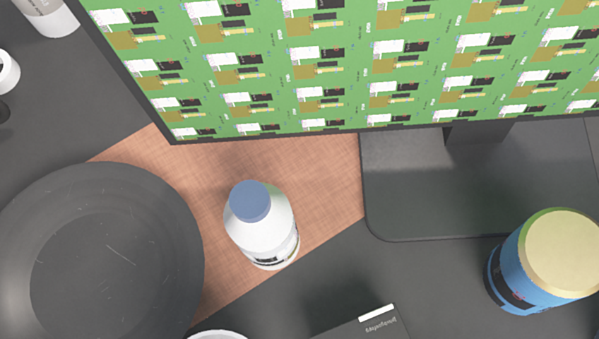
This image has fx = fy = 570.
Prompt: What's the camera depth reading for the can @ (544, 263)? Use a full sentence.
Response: The image puts the can @ (544, 263) at a depth of 0.404 m.

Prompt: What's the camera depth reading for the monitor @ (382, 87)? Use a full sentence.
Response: The image puts the monitor @ (382, 87) at a depth of 0.419 m.

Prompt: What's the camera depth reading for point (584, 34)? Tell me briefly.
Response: The image puts point (584, 34) at a depth of 0.364 m.

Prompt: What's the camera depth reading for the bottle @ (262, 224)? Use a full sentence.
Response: The image puts the bottle @ (262, 224) at a depth of 0.433 m.

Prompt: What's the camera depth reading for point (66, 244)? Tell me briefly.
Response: The image puts point (66, 244) at a depth of 0.558 m.

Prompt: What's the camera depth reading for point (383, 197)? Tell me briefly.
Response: The image puts point (383, 197) at a depth of 0.545 m.

